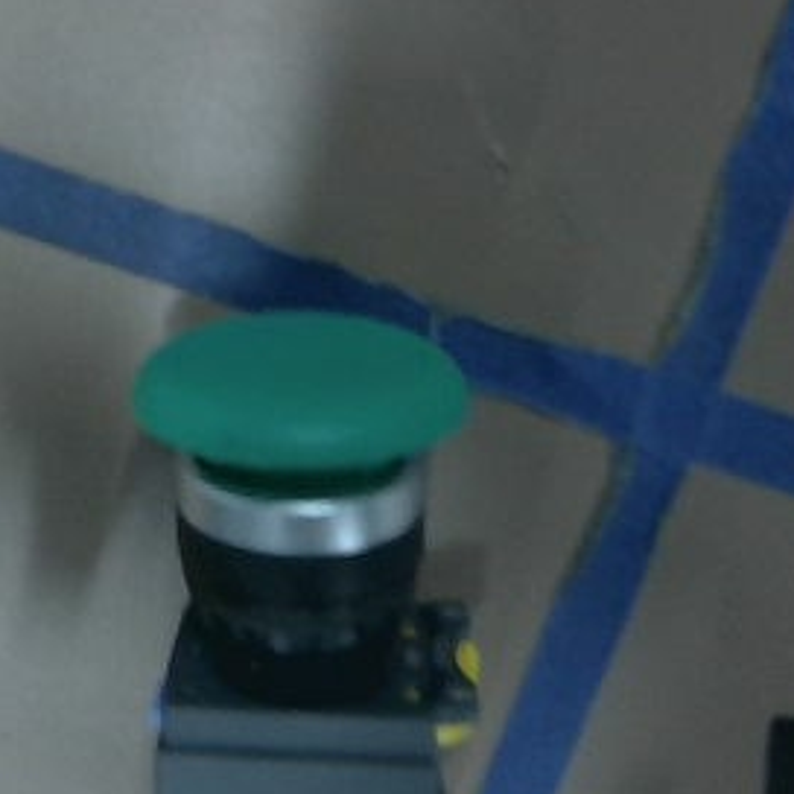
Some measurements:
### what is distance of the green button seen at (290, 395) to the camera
6 in

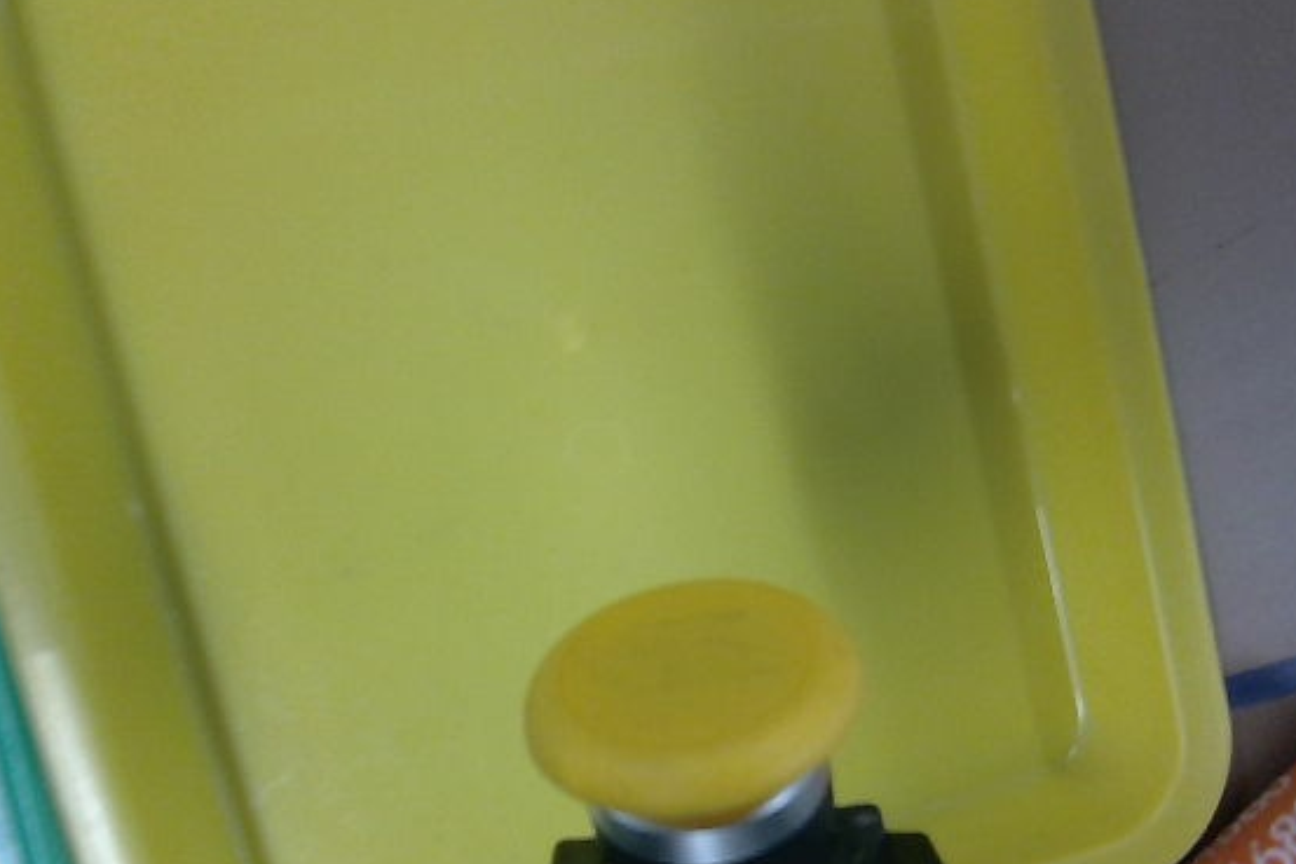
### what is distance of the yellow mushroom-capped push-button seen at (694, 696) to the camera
5 in

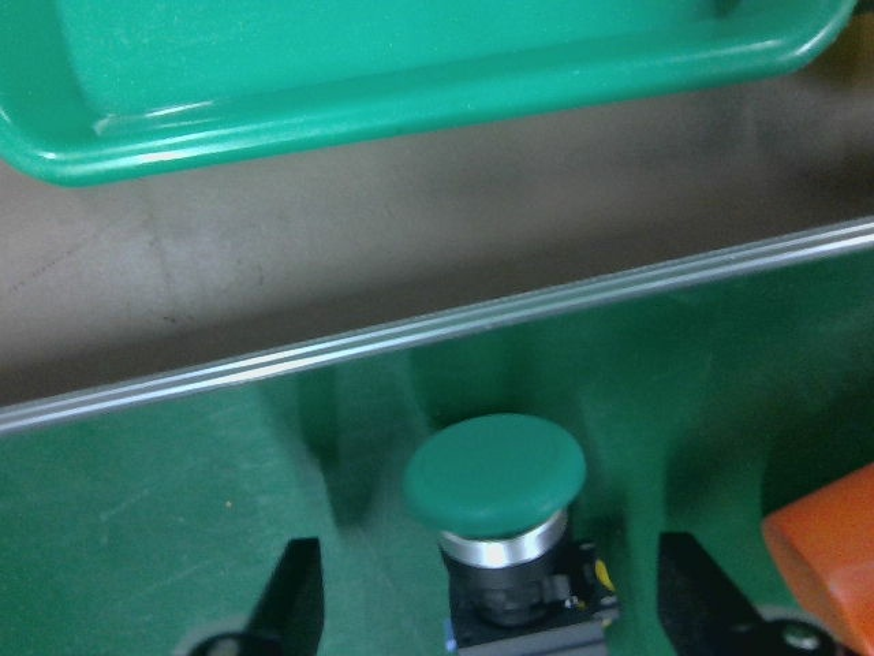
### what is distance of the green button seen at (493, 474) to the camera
6 in

